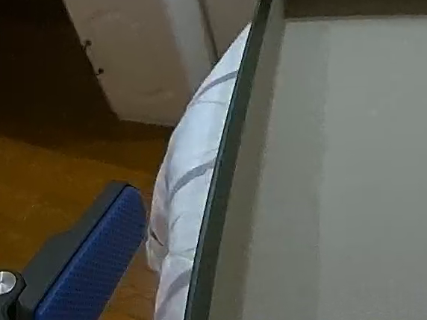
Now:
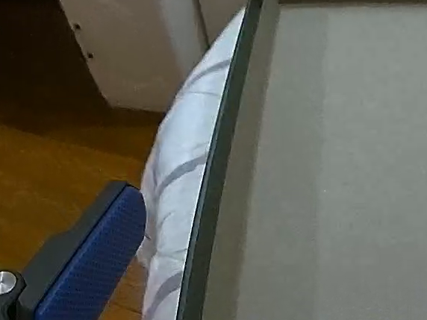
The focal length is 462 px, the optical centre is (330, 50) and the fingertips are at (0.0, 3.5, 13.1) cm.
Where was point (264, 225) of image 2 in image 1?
[269, 225]
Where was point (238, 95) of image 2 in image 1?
[244, 105]
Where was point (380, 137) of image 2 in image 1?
[381, 143]
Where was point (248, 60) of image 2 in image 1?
[253, 72]
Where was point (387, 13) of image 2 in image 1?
[389, 25]
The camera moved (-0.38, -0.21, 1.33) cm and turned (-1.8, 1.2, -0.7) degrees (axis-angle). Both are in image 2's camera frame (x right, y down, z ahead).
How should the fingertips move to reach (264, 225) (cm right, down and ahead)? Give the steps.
Same point in image 1: (269, 225)
Lens distortion: significant, but it mostly cancels in the depth
Corrected for the turn = (269, 225) rotated by (1.8, -1.2, 0.7) degrees = (258, 208)
Disparity in y = 208 − 225 = -17 px
Pixels from centre = 208 − 50 = 158 px
Depth = (focal length × move down − pixels from centre × move ahead) ÷ disparity = (462 × (-0.21) − 158 × 1.33) ÷ (-17) = (-97.02 − 210.14) ÷ (-17) = -307.16 ÷ (-17) = 18.1 cm
Right of the camera ≈ -2.8 cm
Down from the camera ≈ 7.3 cm
Offset = (right, down, depth) − fingertips = (-2.8, 7.3, 18.1) − (0.0, 3.5, 13.1) = (-2.8, 3.8, 5.0) cm
Is that point where the fingertips would close? no
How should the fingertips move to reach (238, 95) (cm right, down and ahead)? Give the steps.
Same point in image 1: (244, 105)
Lens distortion: small
Corrected for the turn = (244, 105) rotated by (1.8, -1.2, 0.7) degrees = (234, 89)
Disparity in y = 89 − 95 = -6 px, too small to triangulate
Depth by eye ≈ 19.9 cm
Right of the camera = (x − centre x) × depth ÷ focal length = (238 − 330) × 19.9 ÷ 462 = -4.0 cm
Down from the camera = (y − centre y) × depth ÷ focal length = (95 − 50) × 19.9 ÷ 462 = 1.9 cm
Offset = (right, down, depth) − fingertips = (-4.0, 1.9, 19.9) − (0.0, 3.5, 13.1) = (-4.0, -1.6, 6.8) cm
Is that point where the fingertips would close? no
